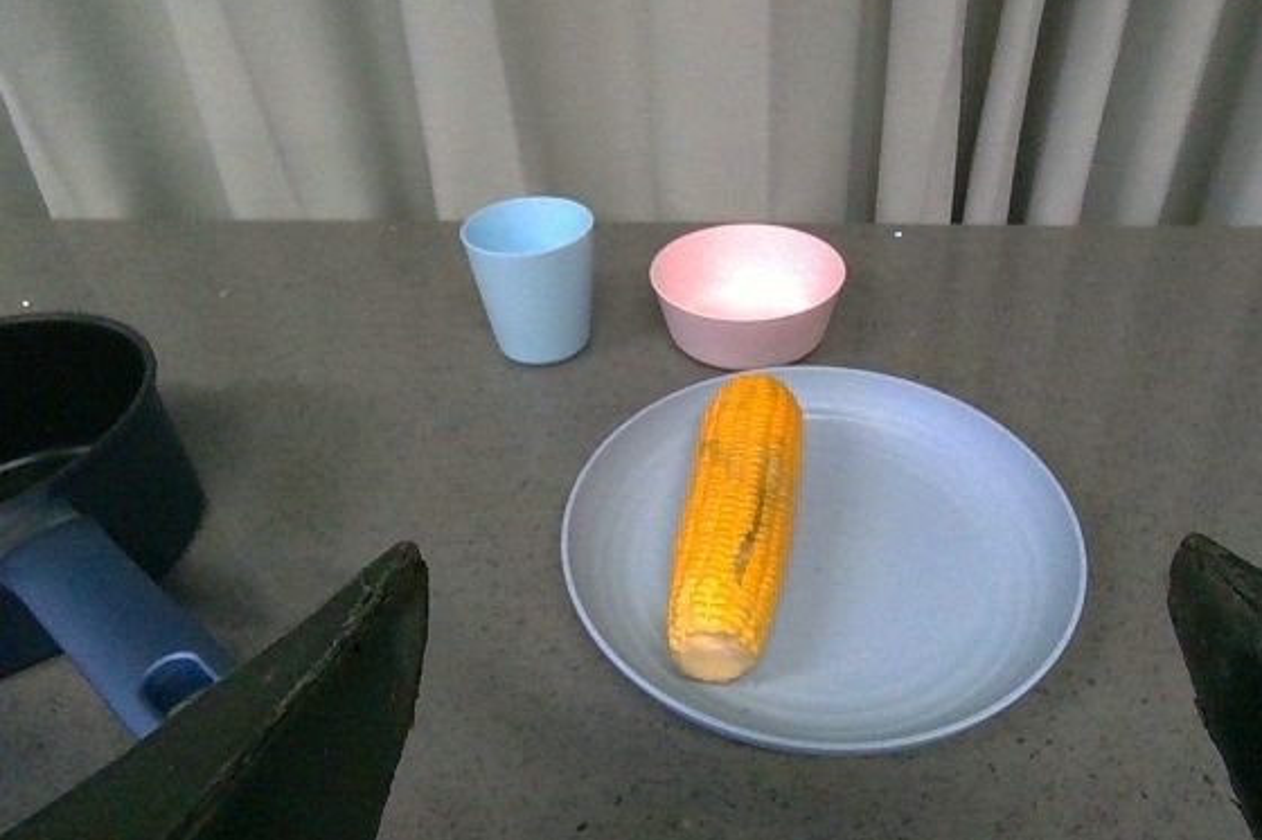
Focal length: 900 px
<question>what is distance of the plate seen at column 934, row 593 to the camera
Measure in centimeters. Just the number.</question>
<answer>39.1</answer>
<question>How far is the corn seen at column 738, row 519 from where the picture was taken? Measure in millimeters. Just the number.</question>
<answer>368</answer>
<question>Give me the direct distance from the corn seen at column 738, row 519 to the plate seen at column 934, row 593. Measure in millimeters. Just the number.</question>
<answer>97</answer>
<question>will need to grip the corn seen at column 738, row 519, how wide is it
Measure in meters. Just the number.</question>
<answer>0.047</answer>
